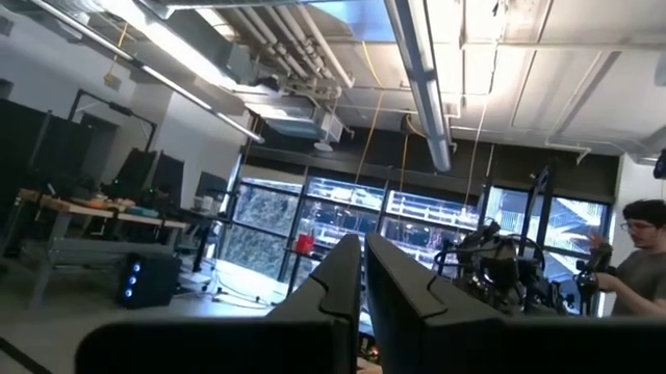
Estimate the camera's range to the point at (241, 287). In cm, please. 503.0 cm
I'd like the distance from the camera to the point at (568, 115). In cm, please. 363.2 cm
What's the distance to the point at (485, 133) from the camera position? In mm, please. 4515 mm
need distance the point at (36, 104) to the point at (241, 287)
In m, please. 3.283 m
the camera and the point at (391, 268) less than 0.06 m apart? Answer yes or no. no
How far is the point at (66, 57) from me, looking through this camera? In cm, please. 358.3 cm
